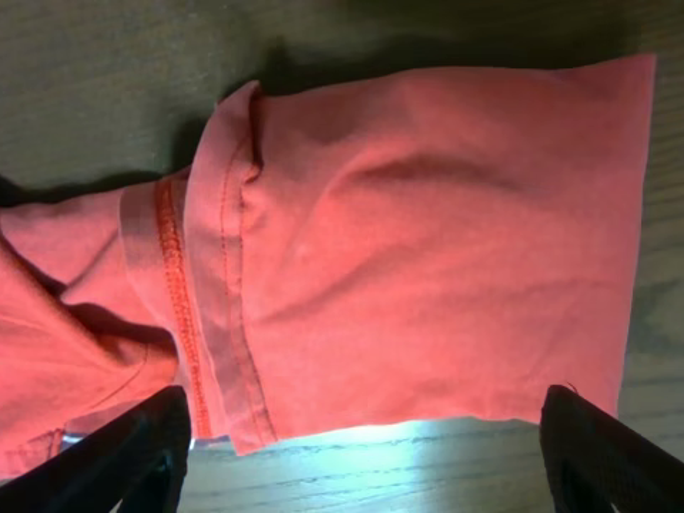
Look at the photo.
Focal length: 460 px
Q1. Robot, is the stitched hem @ 190,308 under 9.3 inches from your finger tips? Yes or no?
A1. Yes

